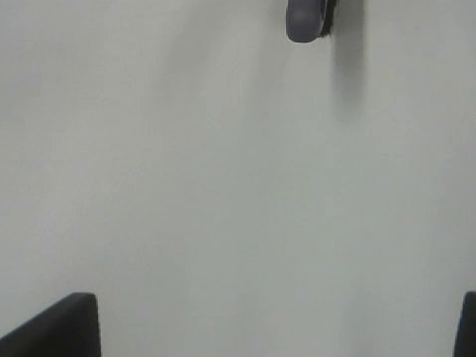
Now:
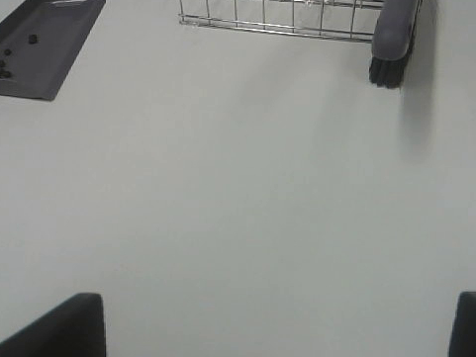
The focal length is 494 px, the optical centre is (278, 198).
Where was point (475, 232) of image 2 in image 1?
[408, 192]
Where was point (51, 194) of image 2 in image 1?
out of view
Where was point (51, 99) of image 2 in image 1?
out of view
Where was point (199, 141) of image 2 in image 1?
[129, 127]
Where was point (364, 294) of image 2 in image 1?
[308, 271]
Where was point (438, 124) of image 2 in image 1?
[370, 74]
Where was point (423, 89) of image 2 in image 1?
[353, 34]
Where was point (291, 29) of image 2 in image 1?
out of view
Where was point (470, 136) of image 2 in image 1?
[401, 85]
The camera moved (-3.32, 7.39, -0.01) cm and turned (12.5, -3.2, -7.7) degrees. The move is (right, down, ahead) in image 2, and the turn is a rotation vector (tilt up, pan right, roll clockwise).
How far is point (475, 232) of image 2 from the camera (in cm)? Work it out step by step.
Match in image 1: (408, 192)
Lens distortion: small
Corrected for the turn = (408, 192) rotated by (-12.5, 3.2, 7.7) degrees = (434, 322)
Parallax in y = 322 - 232 = 90 px
Pixels from centre = 322 - 198 = 124 px
Depth = (focal length * move down - pixels from centre * move ahead) / parallax = (494 * 7.39 - 124 * (-0.01)) / 90 = (3650.66 - (-1.24)) / 90 = 3651.9 / 90 = 40.6 cm
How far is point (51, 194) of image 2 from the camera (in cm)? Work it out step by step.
Match in image 1: out of view, so can't triangulate
Depth by eye ~ 43.6 cm
